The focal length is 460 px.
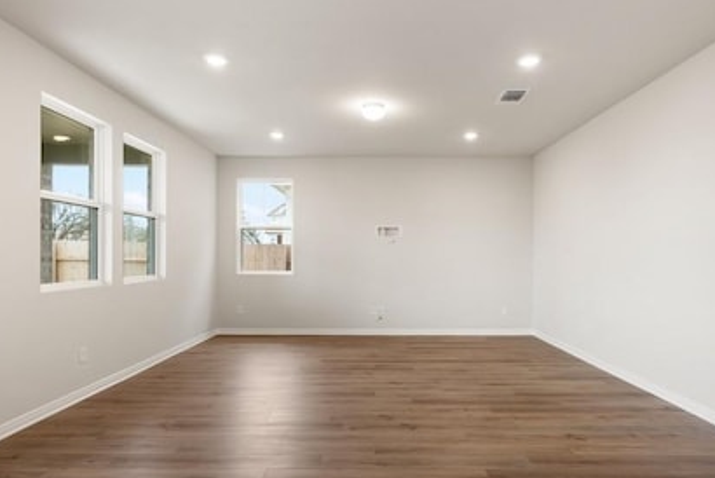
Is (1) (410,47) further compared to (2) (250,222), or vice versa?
(2) (250,222)

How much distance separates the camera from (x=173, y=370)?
479 cm

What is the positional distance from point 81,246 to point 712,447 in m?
4.84

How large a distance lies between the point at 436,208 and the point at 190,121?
3619 millimetres

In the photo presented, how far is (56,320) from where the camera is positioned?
353cm

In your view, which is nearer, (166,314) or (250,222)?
(166,314)

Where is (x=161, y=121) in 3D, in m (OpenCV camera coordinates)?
(-2.18, -1.31, 5.29)

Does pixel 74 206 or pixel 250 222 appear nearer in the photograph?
pixel 74 206

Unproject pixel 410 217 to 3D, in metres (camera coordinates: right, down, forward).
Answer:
(0.83, -0.32, 7.02)

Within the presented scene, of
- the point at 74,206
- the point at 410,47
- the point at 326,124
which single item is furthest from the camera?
the point at 326,124

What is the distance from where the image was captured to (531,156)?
6.95 metres

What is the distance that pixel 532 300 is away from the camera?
22.5 ft

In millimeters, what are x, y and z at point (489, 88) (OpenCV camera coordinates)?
(1182, -1339, 4113)

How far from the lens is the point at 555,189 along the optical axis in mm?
6123

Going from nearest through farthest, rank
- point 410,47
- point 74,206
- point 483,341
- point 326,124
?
point 410,47 < point 74,206 < point 326,124 < point 483,341

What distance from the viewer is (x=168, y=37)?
3256 millimetres

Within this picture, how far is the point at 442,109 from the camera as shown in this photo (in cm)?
474

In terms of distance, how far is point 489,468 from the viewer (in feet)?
8.16

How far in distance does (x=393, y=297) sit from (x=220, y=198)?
3.04 meters

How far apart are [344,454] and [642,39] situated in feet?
11.1

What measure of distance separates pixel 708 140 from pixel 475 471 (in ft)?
9.40

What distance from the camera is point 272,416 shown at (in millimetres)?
3374

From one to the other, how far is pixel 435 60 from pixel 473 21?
598 millimetres
